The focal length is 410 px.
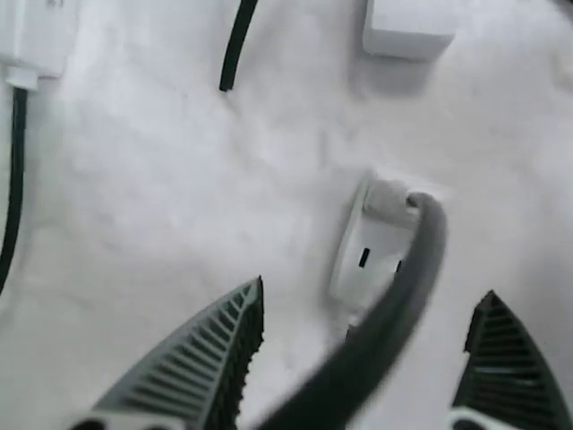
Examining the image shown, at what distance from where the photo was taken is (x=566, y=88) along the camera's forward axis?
13.5 centimetres

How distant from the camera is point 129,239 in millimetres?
156

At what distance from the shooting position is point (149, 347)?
0.160m

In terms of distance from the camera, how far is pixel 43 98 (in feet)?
0.505

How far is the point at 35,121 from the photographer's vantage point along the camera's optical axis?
0.510 ft

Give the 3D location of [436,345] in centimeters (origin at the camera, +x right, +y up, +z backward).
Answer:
(5.8, -4.9, -14.9)

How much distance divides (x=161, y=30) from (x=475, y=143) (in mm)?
117

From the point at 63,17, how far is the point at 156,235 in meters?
0.083

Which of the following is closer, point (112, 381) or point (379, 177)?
point (379, 177)

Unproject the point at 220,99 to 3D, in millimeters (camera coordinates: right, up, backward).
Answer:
(-21, 40, -146)

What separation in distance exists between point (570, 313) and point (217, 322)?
126mm

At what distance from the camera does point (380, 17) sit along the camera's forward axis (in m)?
0.126

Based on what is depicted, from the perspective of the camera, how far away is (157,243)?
6.10 inches

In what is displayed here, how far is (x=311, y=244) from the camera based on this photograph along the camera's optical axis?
149 millimetres

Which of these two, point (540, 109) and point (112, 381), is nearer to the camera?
point (540, 109)

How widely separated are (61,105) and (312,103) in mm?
94
